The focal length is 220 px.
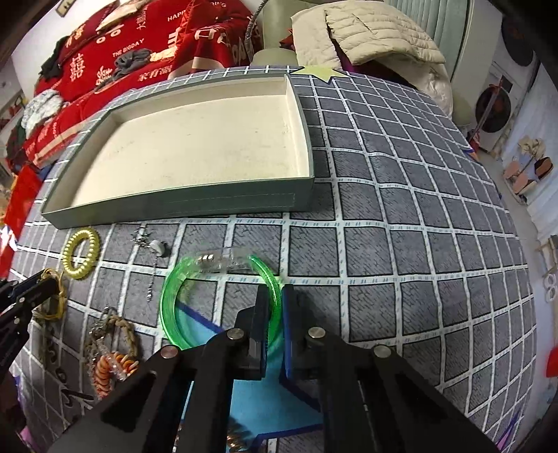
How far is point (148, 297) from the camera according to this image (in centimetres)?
12.7

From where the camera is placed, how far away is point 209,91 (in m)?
0.24

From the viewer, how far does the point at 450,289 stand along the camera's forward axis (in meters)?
0.12

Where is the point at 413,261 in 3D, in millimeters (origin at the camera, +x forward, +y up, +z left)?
(135, -17, -105)

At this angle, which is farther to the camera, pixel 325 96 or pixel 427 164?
pixel 325 96

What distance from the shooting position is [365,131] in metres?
0.21

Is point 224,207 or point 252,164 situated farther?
point 252,164

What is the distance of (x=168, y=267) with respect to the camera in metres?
0.14

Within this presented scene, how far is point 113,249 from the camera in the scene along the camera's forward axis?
145 mm

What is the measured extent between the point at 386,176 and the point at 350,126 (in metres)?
0.08

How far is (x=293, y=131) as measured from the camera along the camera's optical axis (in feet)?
0.66

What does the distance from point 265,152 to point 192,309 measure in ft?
0.48

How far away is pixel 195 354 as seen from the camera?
70mm

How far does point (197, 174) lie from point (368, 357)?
0.18m

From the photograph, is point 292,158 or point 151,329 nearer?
point 151,329

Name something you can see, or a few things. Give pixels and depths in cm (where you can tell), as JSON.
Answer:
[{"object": "empty cream-lined tray", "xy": [195, 146], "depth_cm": 19.6}, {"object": "green bangle", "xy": [170, 307]}, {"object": "pendant", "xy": [153, 251], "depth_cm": 14.4}]

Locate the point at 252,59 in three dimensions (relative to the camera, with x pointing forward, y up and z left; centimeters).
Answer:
(55.5, 62.6, 7.3)
